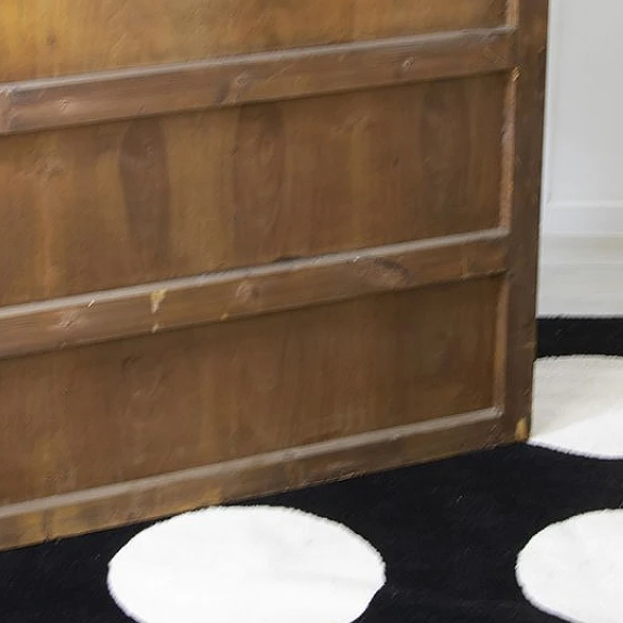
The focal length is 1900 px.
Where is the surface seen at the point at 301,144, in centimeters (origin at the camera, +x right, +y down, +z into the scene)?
(-1, -24, 269)

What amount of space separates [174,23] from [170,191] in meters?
0.24

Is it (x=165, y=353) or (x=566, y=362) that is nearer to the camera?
(x=165, y=353)

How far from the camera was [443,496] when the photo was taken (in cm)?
284

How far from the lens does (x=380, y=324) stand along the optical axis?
286 cm

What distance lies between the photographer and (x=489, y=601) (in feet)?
8.43

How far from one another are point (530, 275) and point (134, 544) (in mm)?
731

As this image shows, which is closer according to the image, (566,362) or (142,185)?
(142,185)

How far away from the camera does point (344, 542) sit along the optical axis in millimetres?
2712

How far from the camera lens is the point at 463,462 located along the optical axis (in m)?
2.95

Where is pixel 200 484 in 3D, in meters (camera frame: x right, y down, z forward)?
(-0.16, 0.25, 2.79)

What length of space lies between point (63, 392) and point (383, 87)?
628 mm

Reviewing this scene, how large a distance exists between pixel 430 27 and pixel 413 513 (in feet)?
2.31

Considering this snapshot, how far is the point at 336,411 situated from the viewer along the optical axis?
9.45ft

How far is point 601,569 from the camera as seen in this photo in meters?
2.64

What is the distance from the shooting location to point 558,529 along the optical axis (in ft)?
9.02

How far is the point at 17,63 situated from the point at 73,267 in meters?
0.30

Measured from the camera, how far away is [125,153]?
2.58 meters

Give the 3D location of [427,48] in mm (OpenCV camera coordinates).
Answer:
(164, -373, 2693)

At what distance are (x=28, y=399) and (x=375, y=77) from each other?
66 centimetres
